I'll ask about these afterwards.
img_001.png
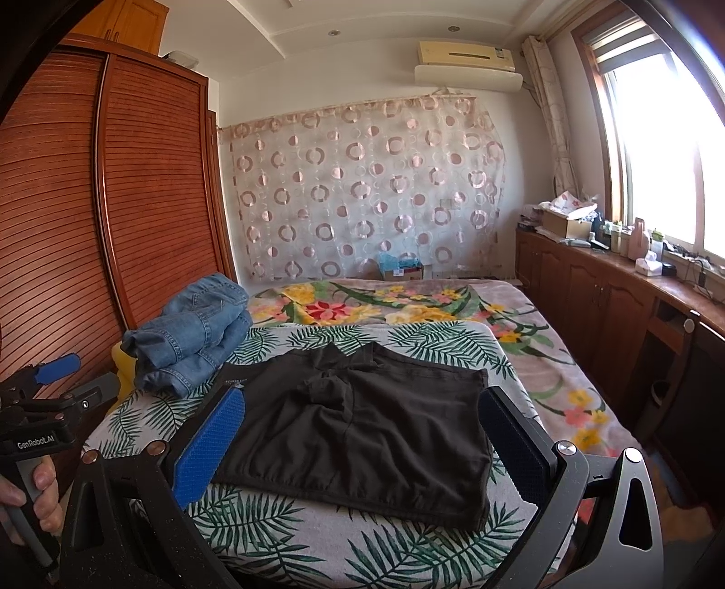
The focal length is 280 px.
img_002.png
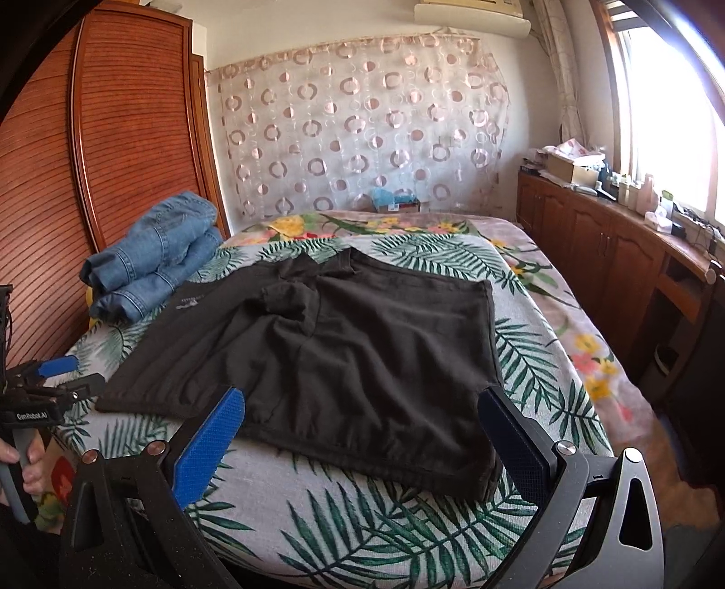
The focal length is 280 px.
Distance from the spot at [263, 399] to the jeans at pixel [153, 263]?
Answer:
about 0.28 metres
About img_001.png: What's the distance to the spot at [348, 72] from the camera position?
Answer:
about 1.54 metres
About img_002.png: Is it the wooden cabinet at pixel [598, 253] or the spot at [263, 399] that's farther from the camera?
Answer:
the wooden cabinet at pixel [598, 253]
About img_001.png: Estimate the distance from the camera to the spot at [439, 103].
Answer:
about 1.56 metres
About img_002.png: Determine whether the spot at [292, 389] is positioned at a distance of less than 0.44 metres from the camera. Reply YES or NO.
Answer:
YES
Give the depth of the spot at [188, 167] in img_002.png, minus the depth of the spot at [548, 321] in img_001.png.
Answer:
-0.50 metres
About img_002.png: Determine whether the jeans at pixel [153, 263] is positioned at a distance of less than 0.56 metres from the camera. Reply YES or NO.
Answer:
YES
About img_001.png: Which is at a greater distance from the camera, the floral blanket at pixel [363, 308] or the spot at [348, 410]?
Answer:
the floral blanket at pixel [363, 308]
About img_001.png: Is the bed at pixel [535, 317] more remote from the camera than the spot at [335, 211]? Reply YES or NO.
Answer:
NO
